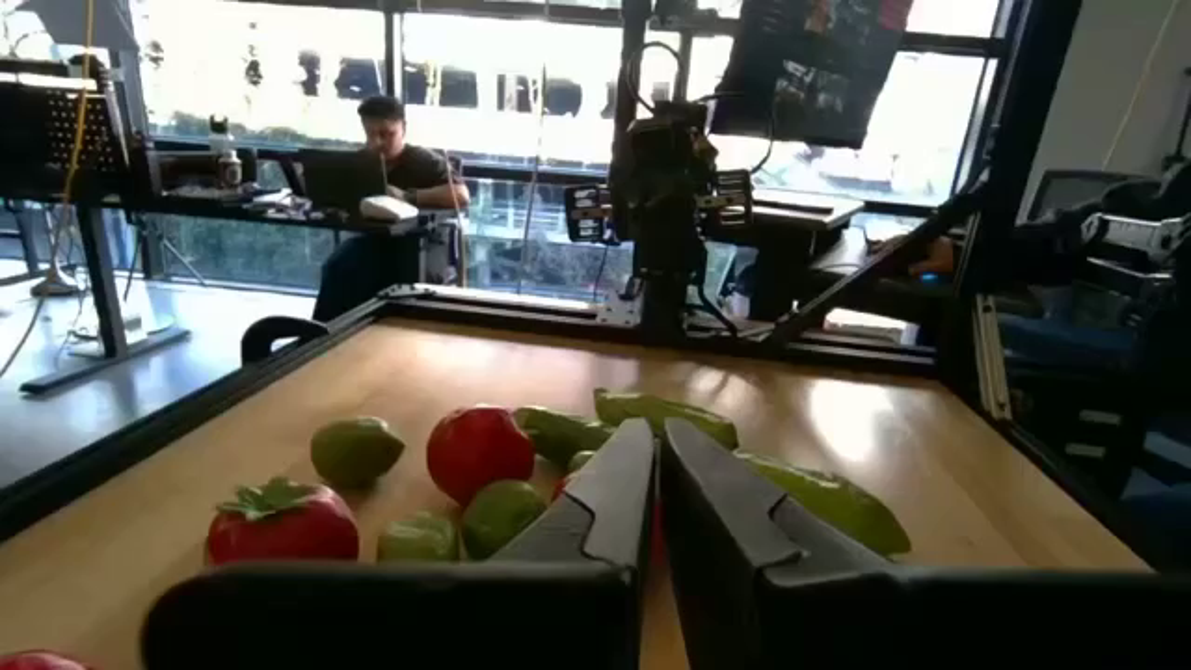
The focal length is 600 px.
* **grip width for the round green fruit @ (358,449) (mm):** 54
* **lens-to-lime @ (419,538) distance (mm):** 312
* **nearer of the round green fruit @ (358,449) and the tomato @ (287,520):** tomato
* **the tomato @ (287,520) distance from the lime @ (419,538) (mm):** 64
